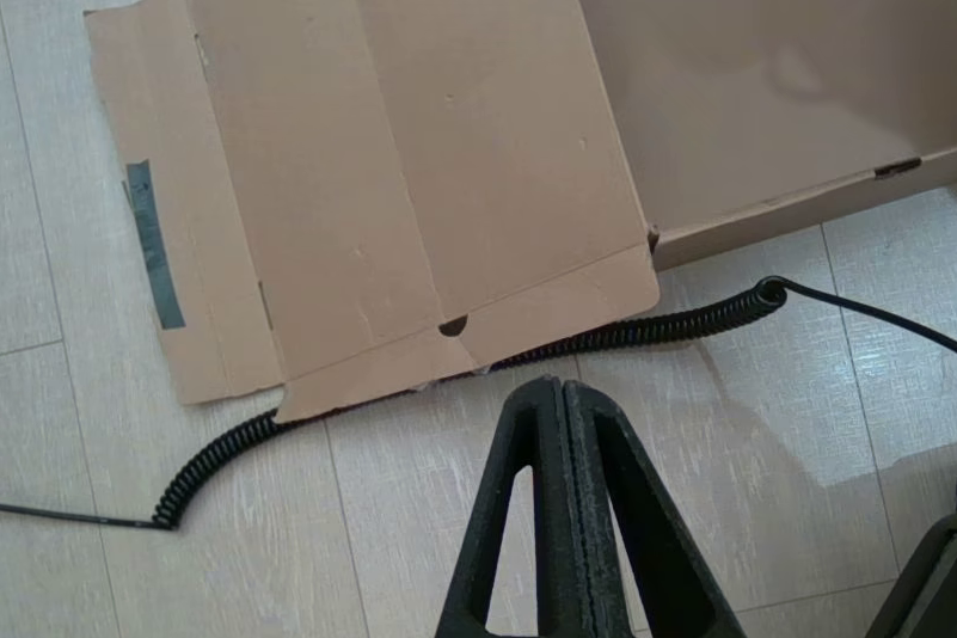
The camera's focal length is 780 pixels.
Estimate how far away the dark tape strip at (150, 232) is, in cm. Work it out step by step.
Real size: about 14.8 cm
Edge pixels: (134, 162), (172, 328)
Apparent size = sqrt((172 - 134)^2 + (328 - 162)^2) = 170 px
Distance from the camera = focal length * real size / apparent size = 780 * 14.8 / 170 = 67.9 cm
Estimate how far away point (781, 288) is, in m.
0.516
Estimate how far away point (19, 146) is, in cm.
68.1
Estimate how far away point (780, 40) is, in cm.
61.1
